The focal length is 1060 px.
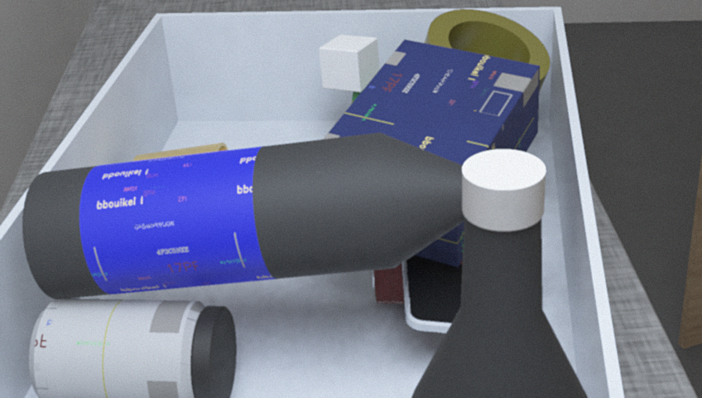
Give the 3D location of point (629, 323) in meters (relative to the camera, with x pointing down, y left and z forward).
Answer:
(0.092, -0.206, 0.781)

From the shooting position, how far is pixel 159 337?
0.683 metres

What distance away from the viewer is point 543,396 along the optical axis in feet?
1.336

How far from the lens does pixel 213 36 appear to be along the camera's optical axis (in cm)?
106.0

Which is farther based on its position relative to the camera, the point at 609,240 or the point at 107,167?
the point at 609,240

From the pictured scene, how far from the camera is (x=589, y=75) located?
8.779ft

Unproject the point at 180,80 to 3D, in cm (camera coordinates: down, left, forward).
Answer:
(-12.2, 17.6, 109.0)

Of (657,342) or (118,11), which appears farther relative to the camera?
(118,11)

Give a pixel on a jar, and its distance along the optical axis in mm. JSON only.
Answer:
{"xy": [132, 350], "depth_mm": 682}

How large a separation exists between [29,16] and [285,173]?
1.129m

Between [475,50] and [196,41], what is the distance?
283 millimetres

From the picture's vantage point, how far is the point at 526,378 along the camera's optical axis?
40.4 centimetres

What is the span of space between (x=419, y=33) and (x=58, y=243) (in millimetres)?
478

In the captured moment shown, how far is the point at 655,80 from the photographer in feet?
8.620

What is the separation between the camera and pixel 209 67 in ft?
3.537

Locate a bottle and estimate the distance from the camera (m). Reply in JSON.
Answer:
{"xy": [238, 215], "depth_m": 0.655}

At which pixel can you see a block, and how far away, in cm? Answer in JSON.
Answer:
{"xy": [348, 62], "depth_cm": 95.3}

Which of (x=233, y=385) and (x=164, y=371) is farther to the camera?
(x=233, y=385)

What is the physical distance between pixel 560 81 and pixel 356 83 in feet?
0.596

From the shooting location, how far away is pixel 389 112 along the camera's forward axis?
78.4 centimetres
